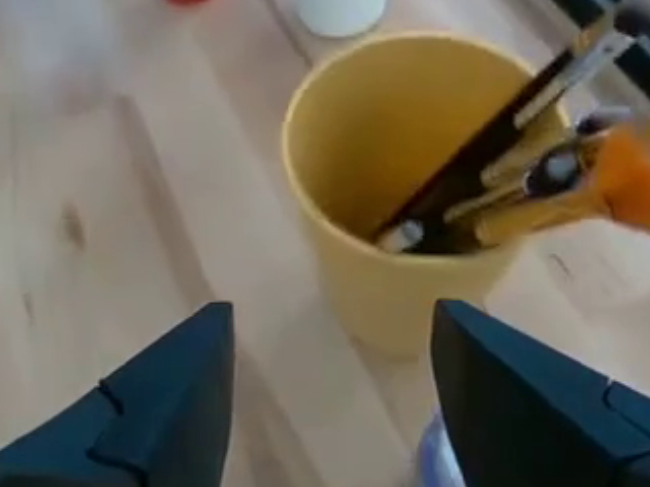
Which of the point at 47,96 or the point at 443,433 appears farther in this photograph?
the point at 47,96

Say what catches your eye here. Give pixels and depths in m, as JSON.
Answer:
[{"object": "small purple white-capped bottle", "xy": [437, 483], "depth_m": 0.165}]

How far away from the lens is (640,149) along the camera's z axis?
118 mm

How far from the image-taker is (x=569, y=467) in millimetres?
69

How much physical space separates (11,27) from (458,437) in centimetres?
37.1

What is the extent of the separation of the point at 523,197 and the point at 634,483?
0.114 m

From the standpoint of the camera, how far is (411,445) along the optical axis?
25.0 cm

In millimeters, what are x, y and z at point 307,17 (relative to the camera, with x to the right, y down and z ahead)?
(-10, -121, 350)

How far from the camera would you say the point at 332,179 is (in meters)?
0.236

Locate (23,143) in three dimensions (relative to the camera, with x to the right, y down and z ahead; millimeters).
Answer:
(-154, -51, 327)

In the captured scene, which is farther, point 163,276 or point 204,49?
point 204,49

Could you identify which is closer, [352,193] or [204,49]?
[352,193]

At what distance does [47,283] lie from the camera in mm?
287

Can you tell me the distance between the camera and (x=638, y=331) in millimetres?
269

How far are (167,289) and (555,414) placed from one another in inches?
9.11

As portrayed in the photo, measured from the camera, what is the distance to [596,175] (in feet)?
0.397

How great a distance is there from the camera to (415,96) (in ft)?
0.727

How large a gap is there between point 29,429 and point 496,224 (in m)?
0.202
